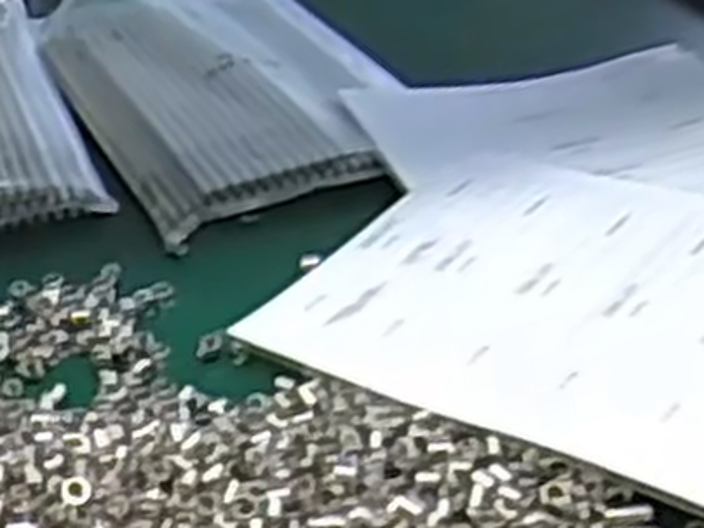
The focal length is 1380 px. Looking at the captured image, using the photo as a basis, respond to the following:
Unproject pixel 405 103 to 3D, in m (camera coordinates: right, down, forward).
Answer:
(0.031, -0.095, 0.825)

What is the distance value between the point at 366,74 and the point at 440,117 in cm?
7.9

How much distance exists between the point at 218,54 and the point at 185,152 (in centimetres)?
13.0

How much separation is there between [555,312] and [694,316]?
0.185 feet

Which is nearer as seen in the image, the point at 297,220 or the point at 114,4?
the point at 297,220

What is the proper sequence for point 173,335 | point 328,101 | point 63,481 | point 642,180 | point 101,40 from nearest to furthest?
point 63,481 < point 173,335 < point 642,180 < point 328,101 < point 101,40

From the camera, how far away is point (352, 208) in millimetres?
732

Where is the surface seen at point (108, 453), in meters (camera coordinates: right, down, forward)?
(-0.095, 0.074, 0.534)

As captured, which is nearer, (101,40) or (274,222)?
(274,222)

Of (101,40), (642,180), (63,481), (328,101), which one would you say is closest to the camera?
(63,481)

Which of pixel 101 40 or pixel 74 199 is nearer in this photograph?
pixel 74 199

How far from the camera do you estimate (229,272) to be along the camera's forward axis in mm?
688

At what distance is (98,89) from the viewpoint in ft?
2.787

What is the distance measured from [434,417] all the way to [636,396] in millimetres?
79

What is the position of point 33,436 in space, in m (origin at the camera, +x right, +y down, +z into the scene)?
(-0.129, 0.071, 0.553)

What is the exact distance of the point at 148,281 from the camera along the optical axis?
67.6cm

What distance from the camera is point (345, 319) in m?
0.626

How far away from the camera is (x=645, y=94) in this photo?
2.719 feet

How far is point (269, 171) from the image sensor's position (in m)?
0.750

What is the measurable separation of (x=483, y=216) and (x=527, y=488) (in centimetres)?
20.3

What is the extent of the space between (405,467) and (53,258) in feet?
0.832

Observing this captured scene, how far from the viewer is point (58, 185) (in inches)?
29.51

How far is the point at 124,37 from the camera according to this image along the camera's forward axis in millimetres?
915
